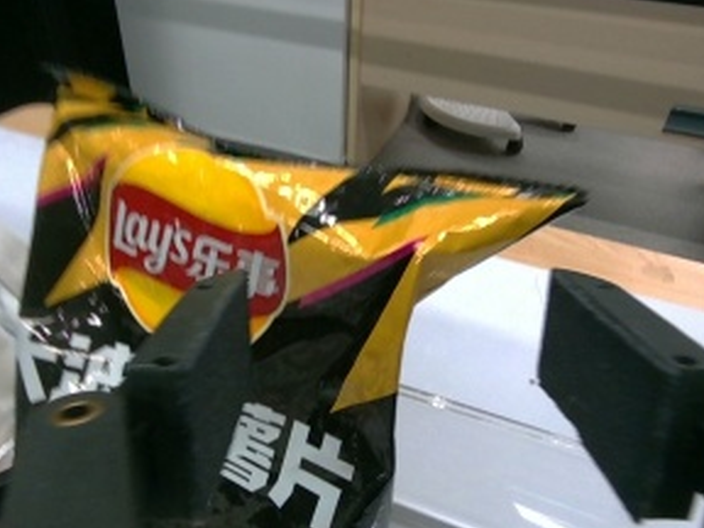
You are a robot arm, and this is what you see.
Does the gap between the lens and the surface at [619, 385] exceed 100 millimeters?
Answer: no
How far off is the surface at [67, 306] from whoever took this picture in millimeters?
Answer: 150 millimeters
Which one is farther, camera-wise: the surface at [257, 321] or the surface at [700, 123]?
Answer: the surface at [700, 123]
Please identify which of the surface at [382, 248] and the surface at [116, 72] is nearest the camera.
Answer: the surface at [382, 248]
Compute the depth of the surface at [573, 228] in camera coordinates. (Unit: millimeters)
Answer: 1500 millimeters
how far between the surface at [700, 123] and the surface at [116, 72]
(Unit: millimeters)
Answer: 1442 millimeters
